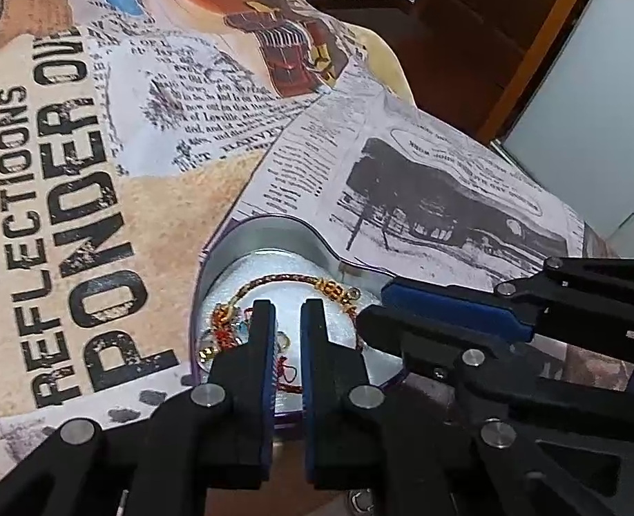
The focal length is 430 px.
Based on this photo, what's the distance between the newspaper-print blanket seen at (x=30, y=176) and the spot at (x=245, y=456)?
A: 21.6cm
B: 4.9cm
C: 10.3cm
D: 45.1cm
A
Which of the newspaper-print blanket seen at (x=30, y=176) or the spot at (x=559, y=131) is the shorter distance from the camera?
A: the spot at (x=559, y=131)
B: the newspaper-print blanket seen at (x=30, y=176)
B
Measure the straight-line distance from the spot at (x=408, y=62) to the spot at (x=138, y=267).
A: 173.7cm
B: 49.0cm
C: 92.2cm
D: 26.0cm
A
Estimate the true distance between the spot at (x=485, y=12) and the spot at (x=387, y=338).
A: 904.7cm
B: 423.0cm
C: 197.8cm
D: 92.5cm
C
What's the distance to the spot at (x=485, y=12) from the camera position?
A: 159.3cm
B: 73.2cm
A
